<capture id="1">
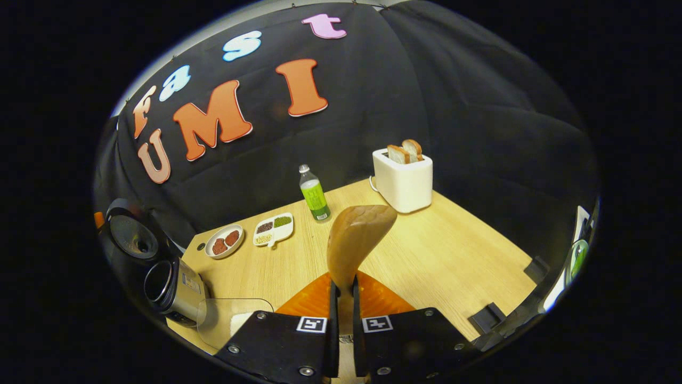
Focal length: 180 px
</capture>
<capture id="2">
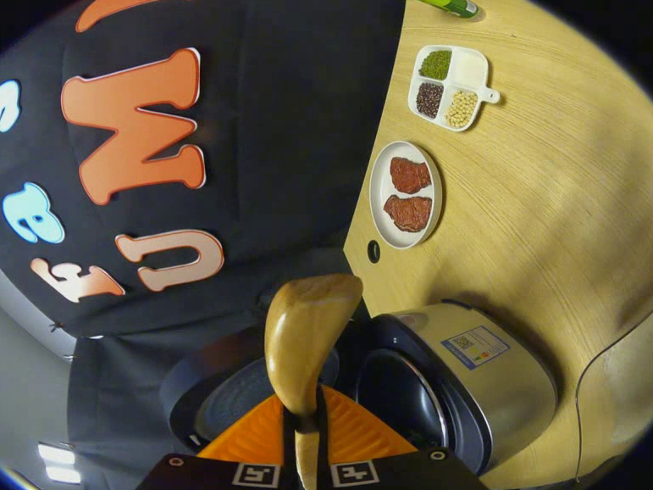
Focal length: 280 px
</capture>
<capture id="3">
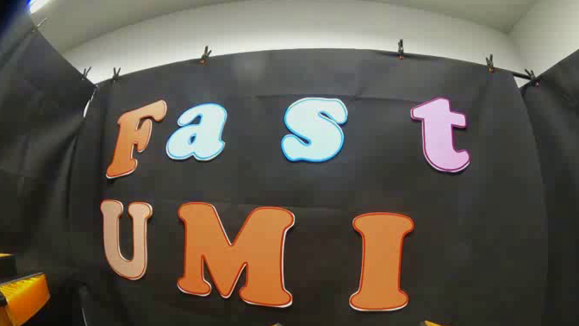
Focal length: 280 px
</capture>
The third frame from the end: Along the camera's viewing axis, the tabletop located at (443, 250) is 12 in out.
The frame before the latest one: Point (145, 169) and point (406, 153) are 21 in apart.
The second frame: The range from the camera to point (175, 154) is 19 in.
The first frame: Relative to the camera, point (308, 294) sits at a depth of 4 in.
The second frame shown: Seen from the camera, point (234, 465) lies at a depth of 2 in.
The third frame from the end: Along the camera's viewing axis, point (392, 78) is 23 in out.
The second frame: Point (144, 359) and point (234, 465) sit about 44 in from each other.
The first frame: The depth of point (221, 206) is 26 in.
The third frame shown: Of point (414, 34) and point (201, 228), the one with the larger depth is point (414, 34).
